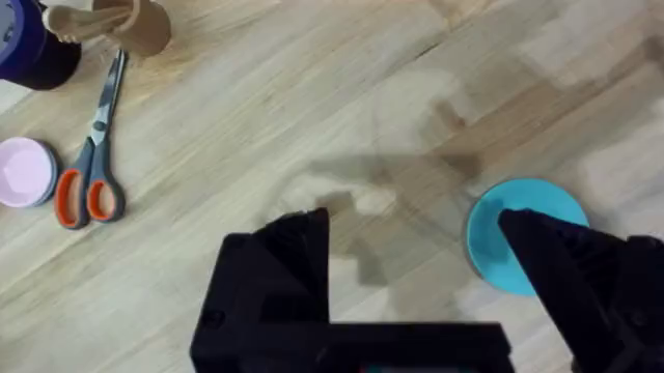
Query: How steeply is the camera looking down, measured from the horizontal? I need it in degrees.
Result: 83
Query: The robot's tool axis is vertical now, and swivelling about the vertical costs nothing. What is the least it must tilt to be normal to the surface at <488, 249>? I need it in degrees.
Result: 8
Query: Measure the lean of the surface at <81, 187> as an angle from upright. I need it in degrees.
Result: 76
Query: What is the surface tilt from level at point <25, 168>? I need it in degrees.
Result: 2
